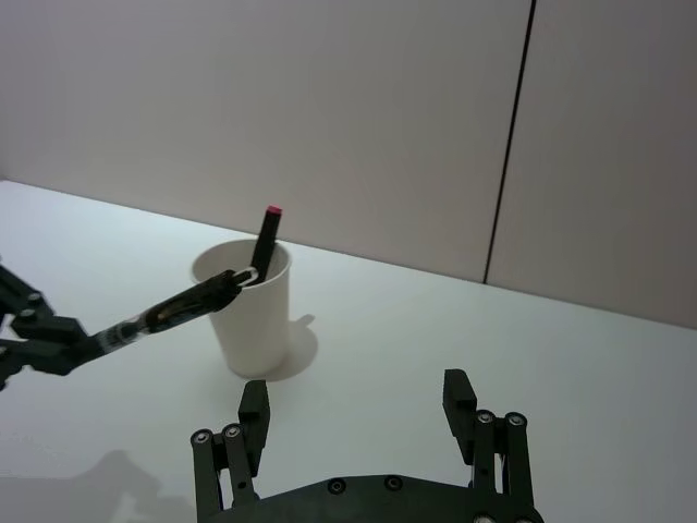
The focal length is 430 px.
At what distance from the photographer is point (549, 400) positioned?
395 mm

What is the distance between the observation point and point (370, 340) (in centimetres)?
46.0

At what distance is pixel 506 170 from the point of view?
0.454 m

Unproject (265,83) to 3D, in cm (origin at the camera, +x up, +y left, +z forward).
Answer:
(21.9, 9.9, 52.5)

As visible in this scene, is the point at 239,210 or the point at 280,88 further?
the point at 239,210

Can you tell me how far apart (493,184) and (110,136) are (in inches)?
23.42

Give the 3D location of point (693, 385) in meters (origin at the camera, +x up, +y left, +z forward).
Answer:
(-0.117, -0.329, 0.402)

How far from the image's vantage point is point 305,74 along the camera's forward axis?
0.497m

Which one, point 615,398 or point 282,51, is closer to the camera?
point 615,398

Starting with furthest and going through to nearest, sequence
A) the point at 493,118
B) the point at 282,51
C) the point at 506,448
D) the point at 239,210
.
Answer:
the point at 239,210 > the point at 282,51 > the point at 493,118 > the point at 506,448

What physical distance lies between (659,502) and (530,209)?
280 mm

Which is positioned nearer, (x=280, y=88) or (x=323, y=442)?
(x=323, y=442)

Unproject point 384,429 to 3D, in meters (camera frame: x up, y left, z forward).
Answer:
(-0.147, -0.035, 0.375)

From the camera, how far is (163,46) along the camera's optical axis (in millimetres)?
557

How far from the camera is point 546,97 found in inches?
15.84

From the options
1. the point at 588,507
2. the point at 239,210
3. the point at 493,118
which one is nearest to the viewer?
the point at 588,507

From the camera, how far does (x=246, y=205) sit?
0.641m

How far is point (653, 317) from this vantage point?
0.466 m

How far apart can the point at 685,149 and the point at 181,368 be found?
0.513 m

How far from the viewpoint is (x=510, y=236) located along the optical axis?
49.0 cm

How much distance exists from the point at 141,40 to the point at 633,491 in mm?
726

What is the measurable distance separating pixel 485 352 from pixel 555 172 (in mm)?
197

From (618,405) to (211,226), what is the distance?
1.922ft
